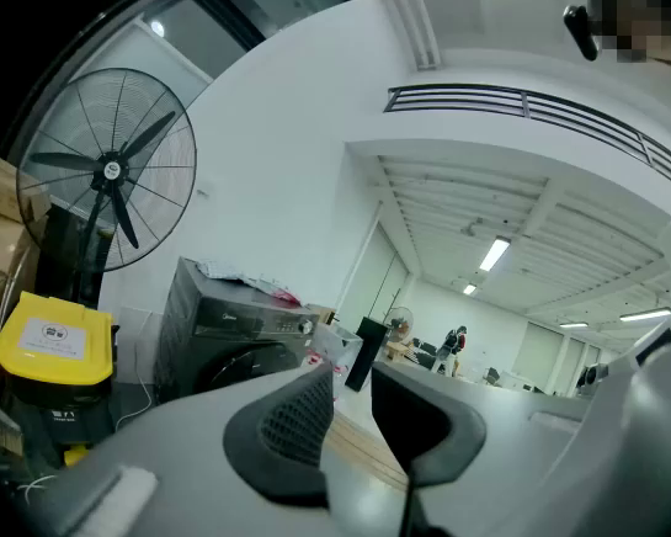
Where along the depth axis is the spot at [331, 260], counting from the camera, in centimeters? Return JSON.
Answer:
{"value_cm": 205.9}
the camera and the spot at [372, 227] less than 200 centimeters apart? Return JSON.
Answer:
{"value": false}
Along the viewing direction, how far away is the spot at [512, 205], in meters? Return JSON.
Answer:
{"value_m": 1.434}
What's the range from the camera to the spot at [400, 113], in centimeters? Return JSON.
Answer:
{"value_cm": 136.3}
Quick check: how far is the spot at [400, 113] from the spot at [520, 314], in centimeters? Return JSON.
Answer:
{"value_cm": 596.1}
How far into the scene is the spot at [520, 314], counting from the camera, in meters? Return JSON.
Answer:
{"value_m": 3.775}
